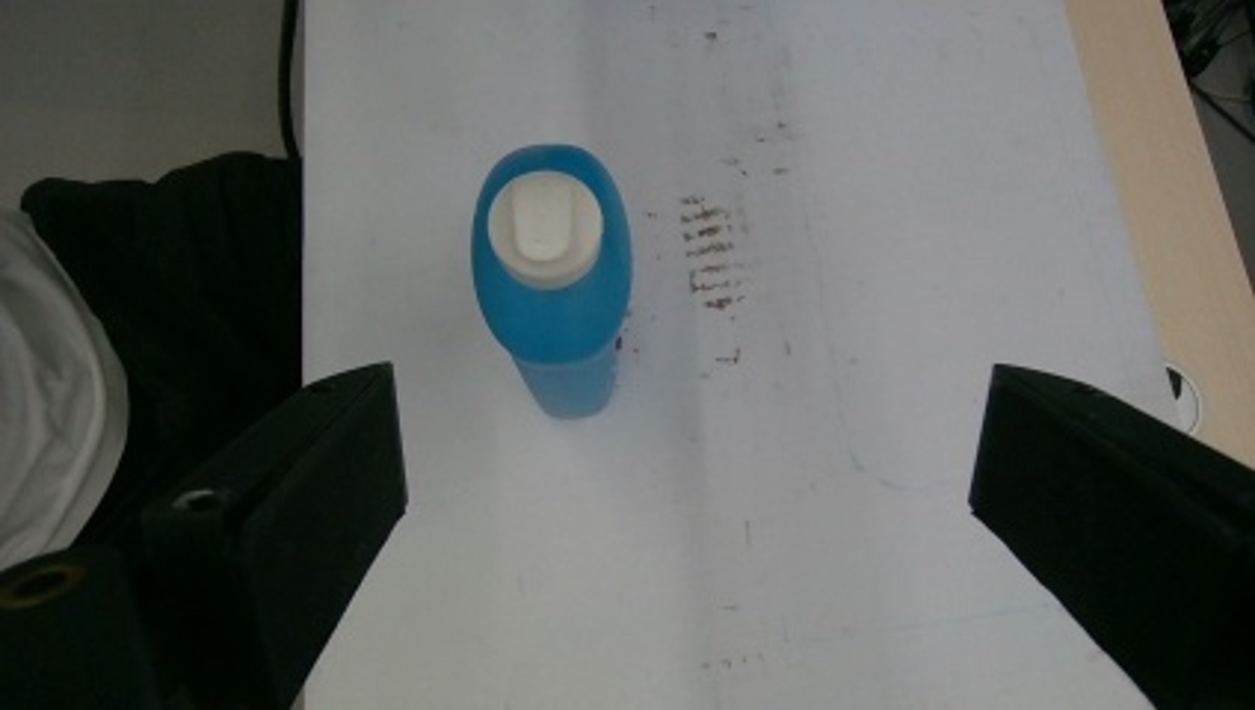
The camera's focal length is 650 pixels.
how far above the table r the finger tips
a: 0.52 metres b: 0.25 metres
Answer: b
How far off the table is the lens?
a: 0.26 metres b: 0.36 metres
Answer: b
